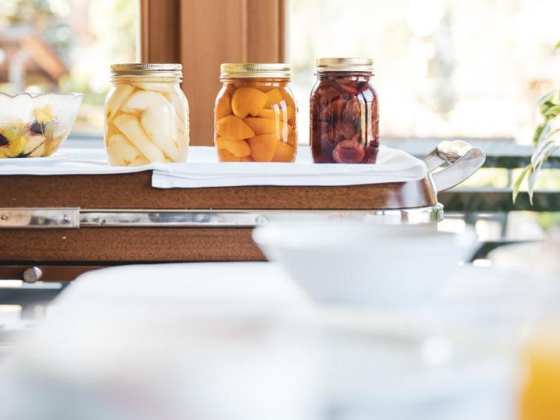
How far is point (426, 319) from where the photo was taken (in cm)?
49

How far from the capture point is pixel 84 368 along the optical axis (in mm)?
414

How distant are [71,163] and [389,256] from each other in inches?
29.2

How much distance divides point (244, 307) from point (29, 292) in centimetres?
68

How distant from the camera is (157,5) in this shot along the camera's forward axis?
174cm

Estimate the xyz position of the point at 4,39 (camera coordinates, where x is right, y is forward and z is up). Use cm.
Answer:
(-57, 183, 36)

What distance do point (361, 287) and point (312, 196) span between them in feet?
1.96

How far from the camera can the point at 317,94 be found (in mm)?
1197

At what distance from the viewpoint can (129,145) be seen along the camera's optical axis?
1.16 metres

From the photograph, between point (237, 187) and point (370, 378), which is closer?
point (370, 378)

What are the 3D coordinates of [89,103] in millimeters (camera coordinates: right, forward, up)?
(-400, 1837, 223)

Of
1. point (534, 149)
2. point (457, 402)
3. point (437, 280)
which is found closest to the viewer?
point (457, 402)

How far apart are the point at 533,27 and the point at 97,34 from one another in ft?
2.95

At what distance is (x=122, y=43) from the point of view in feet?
5.91

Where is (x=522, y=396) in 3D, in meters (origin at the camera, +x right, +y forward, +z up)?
(0.10, 0.35, -0.08)

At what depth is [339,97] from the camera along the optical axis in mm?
1173

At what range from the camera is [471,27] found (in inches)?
70.1

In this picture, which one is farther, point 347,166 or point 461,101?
point 461,101

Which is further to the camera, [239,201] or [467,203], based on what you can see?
[467,203]

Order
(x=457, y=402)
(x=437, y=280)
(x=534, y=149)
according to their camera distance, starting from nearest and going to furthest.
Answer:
(x=457, y=402)
(x=437, y=280)
(x=534, y=149)

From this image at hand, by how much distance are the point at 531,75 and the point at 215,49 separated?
663 mm

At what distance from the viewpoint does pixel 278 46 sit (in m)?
1.73

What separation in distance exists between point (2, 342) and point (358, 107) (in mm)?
568
